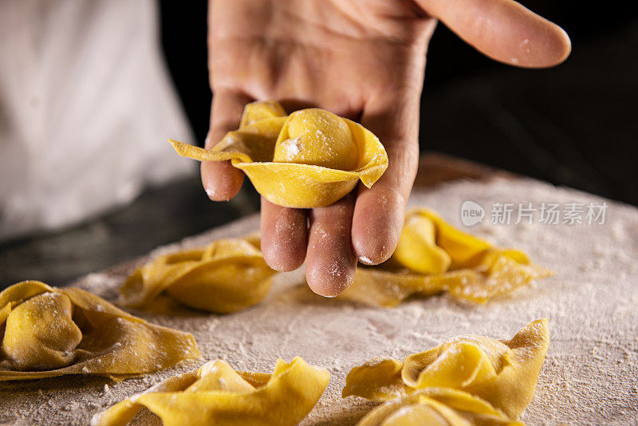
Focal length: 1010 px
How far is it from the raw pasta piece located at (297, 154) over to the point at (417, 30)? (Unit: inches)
about 4.4 in
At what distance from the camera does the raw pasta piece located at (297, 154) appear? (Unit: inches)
about 14.8 in
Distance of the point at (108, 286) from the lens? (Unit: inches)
about 17.5 in
